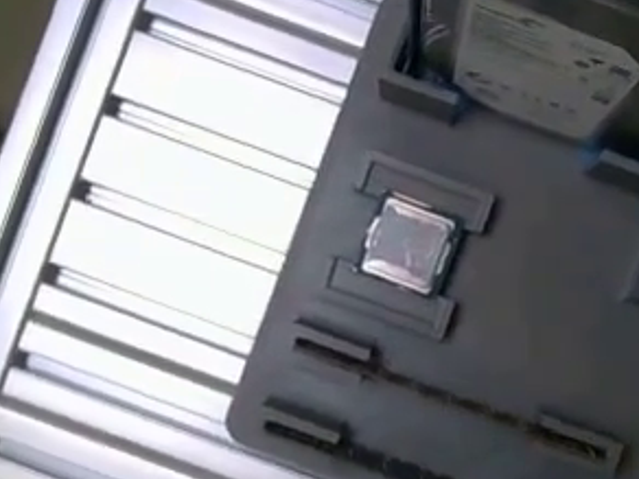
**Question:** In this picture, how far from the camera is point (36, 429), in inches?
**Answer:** It's roughly 15 in from the lens.

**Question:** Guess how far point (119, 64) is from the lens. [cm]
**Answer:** I'd say 40 cm.

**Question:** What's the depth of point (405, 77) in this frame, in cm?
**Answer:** About 34 cm from the camera.

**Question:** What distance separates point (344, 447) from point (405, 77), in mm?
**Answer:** About 154 mm.

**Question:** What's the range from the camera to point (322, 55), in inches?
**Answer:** Roughly 15 in from the viewpoint.

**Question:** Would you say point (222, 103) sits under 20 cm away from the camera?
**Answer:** no

